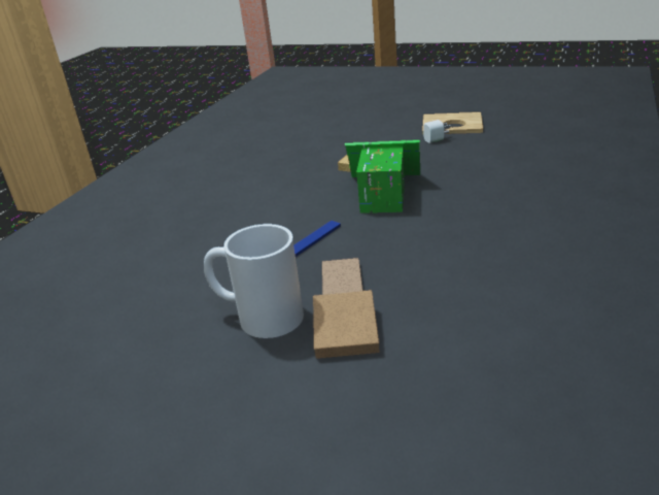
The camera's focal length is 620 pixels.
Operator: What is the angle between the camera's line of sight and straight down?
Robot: approximately 60°
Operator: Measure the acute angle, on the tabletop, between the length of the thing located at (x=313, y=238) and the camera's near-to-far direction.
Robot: approximately 43°
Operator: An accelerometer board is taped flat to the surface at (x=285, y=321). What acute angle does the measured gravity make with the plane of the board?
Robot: approximately 0°
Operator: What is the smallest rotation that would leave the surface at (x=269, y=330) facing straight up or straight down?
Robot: approximately 90°
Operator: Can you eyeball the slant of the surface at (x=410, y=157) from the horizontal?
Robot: approximately 60°
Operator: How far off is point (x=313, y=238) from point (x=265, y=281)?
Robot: approximately 21.1 cm
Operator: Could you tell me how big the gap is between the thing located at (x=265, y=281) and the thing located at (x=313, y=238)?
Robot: approximately 8.1 cm
